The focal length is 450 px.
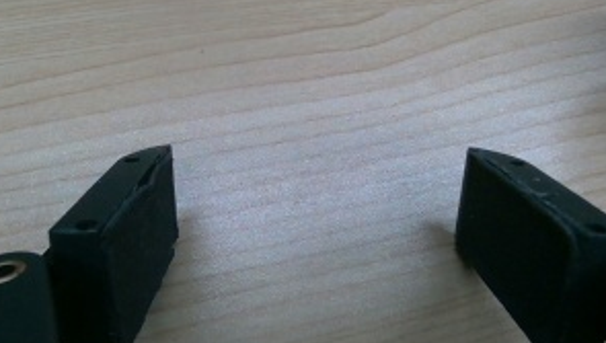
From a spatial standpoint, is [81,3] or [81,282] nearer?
[81,282]

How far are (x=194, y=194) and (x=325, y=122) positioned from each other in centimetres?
4.0

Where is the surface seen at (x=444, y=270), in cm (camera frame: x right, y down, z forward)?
(3.3, 2.3, 10.6)

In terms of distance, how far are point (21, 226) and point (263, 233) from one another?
0.194 ft

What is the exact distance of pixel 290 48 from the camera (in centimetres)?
13.5

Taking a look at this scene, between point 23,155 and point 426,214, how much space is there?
0.10 metres

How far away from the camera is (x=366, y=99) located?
12.7 centimetres

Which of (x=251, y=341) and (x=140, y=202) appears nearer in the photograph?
(x=140, y=202)

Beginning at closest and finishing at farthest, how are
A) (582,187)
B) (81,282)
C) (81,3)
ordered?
(81,282), (582,187), (81,3)

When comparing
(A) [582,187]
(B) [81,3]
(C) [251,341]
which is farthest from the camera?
(B) [81,3]

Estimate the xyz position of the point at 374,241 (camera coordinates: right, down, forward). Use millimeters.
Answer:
(17, 17, 109)

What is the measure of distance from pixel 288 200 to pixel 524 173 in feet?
0.18

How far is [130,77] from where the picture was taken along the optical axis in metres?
0.13

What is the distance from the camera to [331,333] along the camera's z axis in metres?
0.10

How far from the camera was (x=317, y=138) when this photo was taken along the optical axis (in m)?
0.12

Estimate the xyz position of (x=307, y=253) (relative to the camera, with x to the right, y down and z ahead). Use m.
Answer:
(0.001, 0.019, 0.106)

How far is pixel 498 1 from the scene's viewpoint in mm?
149

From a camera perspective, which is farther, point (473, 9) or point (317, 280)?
point (473, 9)

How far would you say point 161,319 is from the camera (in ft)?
0.32

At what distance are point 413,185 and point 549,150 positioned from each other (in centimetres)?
3.9

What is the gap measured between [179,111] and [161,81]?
0.042ft

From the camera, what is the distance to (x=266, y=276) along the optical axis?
0.10 metres

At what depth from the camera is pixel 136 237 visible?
7.2cm
